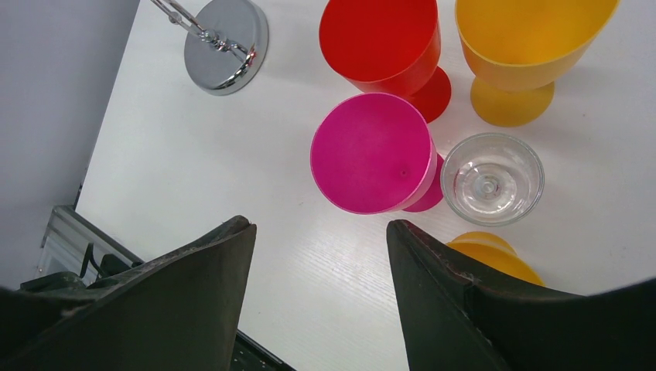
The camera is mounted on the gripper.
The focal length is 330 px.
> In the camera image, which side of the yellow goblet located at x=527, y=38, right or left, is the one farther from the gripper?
right
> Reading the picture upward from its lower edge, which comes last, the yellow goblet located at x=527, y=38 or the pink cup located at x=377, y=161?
the yellow goblet
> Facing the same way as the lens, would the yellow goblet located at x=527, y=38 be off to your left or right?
right
